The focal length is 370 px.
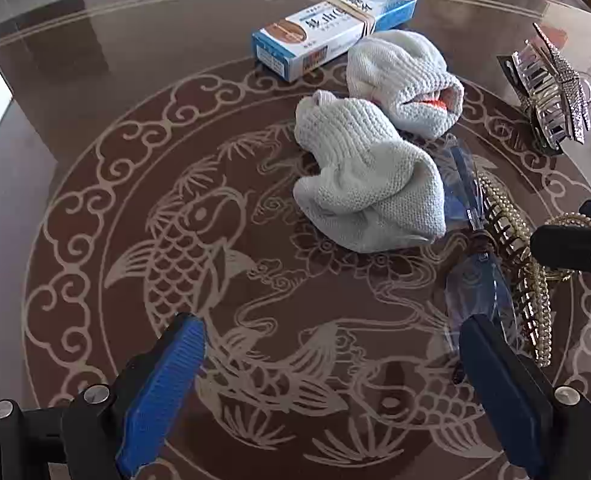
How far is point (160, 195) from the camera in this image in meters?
0.202

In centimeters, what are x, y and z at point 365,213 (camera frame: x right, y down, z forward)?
(3.1, -1.2, 16.2)

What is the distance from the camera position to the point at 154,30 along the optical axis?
281 millimetres

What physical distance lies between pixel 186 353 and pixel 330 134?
0.380 ft

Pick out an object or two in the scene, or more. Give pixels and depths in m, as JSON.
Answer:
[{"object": "rhinestone bow clip", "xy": [554, 97], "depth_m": 0.199}, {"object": "blue-and-white box", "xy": [331, 27], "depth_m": 0.236}, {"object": "dark table", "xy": [96, 101], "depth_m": 0.240}]

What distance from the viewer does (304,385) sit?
15.8 cm

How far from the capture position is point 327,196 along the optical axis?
15.7cm

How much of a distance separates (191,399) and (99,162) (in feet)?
0.516

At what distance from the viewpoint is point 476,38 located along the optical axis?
278mm

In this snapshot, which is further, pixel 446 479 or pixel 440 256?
pixel 440 256

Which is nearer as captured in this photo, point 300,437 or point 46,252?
point 300,437

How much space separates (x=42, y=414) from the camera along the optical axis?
0.069 m

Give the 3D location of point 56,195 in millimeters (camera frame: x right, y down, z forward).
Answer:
(-155, -26, 204)

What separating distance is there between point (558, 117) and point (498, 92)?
59mm

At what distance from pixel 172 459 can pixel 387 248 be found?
0.466ft

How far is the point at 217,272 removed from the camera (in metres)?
0.182

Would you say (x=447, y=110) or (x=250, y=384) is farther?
(x=447, y=110)

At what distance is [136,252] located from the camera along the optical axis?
18.7 cm
